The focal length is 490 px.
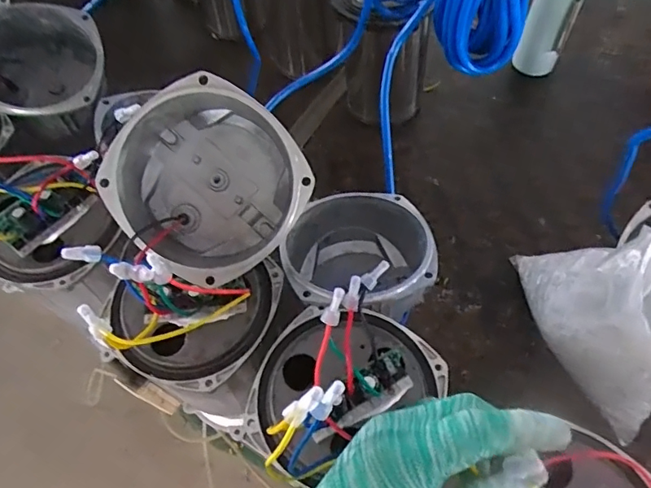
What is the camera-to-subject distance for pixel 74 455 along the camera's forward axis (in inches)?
51.70

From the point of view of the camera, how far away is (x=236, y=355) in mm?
380

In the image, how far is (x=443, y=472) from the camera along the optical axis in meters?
0.248

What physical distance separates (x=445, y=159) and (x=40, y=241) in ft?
1.735

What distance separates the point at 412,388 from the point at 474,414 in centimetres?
10.5

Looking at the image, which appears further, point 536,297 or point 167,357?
point 536,297

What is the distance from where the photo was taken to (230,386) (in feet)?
1.408

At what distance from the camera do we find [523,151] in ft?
2.318

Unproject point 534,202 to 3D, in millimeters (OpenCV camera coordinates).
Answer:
(290, -58, 686)

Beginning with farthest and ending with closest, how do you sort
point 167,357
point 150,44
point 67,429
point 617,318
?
point 67,429, point 150,44, point 617,318, point 167,357

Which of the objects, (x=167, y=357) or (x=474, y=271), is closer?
(x=167, y=357)

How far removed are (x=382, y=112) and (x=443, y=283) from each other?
26.1cm

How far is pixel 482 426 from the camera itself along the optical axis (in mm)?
247

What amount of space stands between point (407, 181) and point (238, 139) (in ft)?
1.110

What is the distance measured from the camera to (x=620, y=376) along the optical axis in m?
0.516

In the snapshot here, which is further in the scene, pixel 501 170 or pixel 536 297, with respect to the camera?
pixel 501 170

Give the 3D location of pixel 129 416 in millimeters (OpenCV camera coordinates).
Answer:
(-541, 476, 1366)

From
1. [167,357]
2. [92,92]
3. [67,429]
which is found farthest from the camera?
[67,429]

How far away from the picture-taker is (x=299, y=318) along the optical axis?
393mm

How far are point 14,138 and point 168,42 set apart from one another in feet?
1.525

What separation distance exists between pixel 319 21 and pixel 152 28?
338 millimetres

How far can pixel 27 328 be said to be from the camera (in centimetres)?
130.6

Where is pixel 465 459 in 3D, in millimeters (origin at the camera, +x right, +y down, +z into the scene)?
(70, 108, 246)
